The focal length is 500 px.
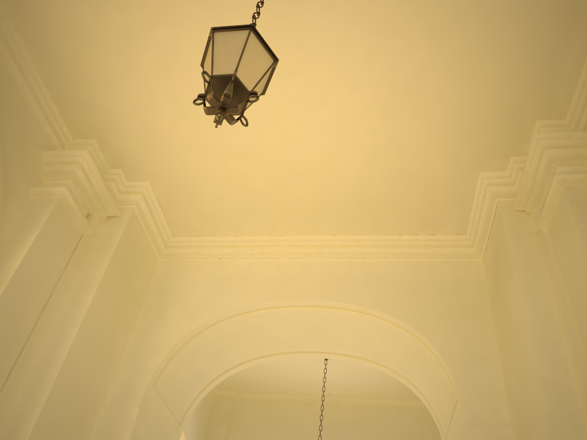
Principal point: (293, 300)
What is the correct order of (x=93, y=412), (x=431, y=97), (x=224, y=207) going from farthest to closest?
1. (x=224, y=207)
2. (x=93, y=412)
3. (x=431, y=97)

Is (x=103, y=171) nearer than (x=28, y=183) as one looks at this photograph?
No

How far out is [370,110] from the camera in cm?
537

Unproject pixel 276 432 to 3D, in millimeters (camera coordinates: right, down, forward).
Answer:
(-355, 2699, 10198)

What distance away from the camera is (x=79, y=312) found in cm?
545

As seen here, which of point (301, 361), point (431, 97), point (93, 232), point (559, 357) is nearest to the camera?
point (559, 357)

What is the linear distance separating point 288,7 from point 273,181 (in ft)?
6.68

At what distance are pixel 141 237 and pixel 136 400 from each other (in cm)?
220

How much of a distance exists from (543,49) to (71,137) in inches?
205

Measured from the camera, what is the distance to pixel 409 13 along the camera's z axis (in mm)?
4577

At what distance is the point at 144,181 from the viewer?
21.2ft

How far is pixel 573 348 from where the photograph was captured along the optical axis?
4310mm

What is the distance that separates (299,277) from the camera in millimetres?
6731

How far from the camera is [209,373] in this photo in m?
7.17

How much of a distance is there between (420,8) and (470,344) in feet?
11.5

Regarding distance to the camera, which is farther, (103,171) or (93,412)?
(103,171)

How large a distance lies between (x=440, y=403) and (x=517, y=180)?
2.79m

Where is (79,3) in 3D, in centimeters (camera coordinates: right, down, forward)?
(-205, -285, 483)

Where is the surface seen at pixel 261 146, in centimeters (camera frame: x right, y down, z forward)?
(-37, -180, 586)

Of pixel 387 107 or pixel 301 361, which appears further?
pixel 301 361

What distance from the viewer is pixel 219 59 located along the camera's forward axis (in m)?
2.90

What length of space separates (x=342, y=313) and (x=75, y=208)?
3442 millimetres

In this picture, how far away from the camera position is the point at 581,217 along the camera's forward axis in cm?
441
